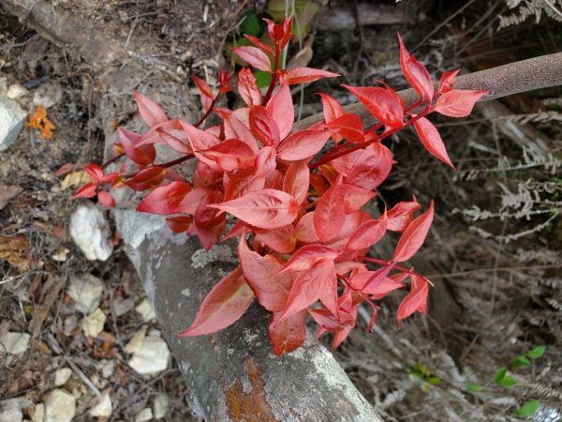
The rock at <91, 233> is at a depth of 74.5 centimetres.
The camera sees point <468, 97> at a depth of 46.9 centimetres.
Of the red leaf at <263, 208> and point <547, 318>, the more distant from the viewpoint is point <547, 318>.
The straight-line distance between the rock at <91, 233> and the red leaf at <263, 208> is 32.7 centimetres.
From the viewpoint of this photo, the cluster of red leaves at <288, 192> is 50.4 centimetres away.
